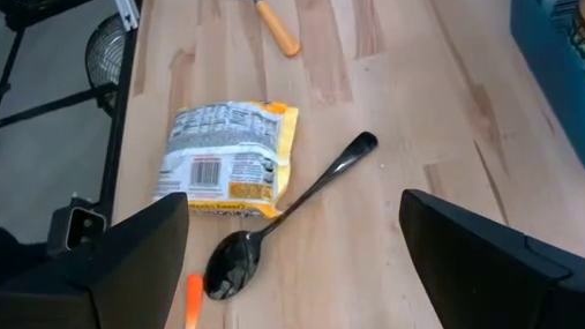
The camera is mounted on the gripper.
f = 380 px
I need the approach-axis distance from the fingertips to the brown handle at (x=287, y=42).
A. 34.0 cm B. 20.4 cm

A.

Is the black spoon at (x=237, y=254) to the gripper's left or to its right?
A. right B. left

B.

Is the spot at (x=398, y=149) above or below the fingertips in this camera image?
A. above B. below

A.

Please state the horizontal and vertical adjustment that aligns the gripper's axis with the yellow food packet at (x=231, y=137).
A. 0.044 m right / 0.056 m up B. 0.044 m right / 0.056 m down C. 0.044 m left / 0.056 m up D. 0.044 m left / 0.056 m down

D.

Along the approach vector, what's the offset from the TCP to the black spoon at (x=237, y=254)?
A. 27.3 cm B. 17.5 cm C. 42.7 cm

B.

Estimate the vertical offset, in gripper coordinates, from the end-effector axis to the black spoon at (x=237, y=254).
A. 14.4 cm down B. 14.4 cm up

A.

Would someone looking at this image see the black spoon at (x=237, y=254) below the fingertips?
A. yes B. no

A.

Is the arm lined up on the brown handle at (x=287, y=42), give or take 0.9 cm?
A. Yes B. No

B.

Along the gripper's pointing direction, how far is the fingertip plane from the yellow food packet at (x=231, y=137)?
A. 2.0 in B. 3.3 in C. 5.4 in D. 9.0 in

D.

